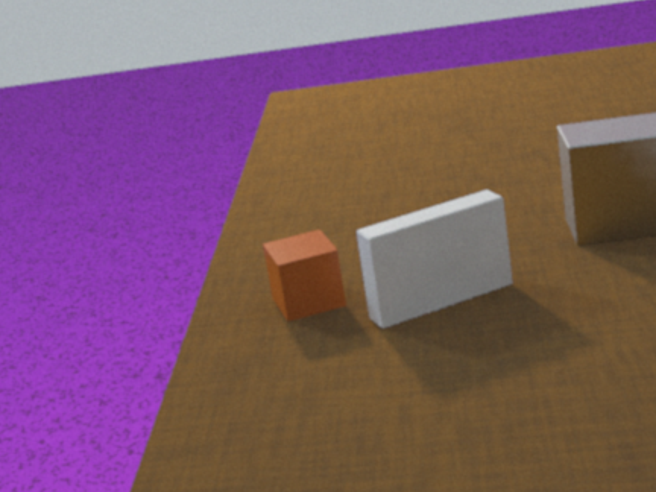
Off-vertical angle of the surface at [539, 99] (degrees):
90
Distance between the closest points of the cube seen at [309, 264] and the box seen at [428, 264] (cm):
2.4
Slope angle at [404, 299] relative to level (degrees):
90
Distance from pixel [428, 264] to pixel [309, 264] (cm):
6.8
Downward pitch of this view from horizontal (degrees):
23
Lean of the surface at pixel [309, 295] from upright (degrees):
0
